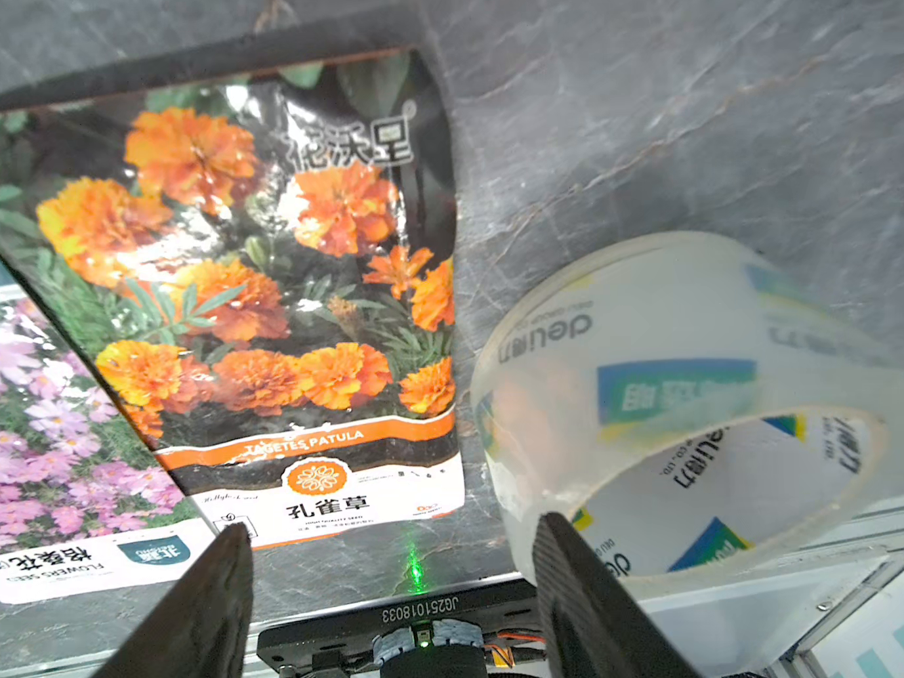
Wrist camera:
Which way must you shift to be aligned with the marigold packet @ [227, 224]: left or right?
The marigold packet @ [227, 224]? left.
Vertical misalignment, gripper frame, to the marigold packet @ [227, 224]: how much and which way?
That's 59mm up, gripper frame.
